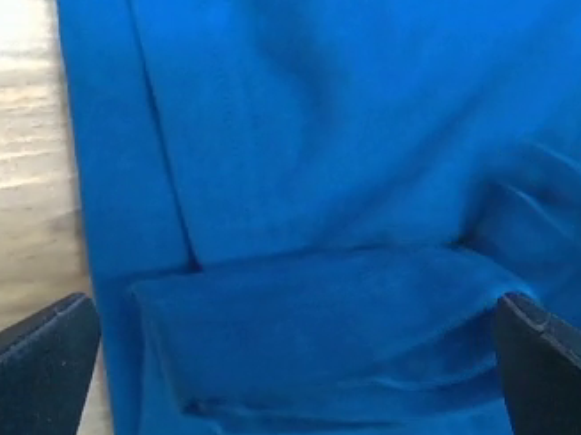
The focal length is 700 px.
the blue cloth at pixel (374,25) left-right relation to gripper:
Right.
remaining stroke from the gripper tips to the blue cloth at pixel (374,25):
3.5 in.
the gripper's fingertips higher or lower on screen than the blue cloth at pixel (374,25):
Lower.
